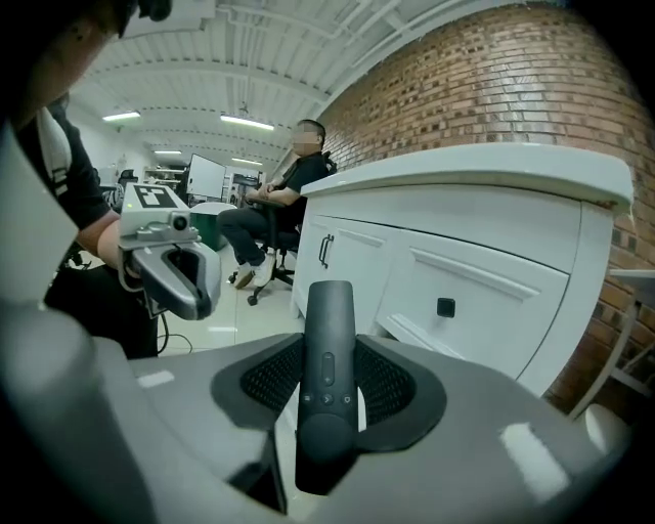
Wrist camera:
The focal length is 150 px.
**Estimate the camera's range to the black remote. Round it.**
0.11 meters

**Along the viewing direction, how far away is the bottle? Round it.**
no bottle visible

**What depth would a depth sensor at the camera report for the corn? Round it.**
not found

